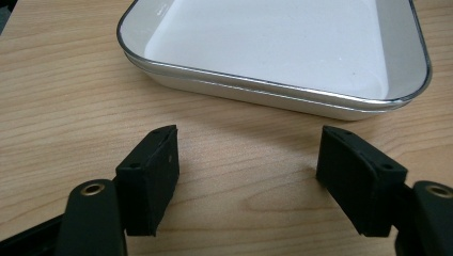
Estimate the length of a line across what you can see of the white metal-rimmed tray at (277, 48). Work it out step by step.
Actual size ≈ 14.4 cm
Opposite edges: (129, 60), (428, 60)
Size in pixels = 428 − 129 = 299 px
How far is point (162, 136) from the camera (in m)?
0.084
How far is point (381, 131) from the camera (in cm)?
12.6
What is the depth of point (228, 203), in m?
0.107
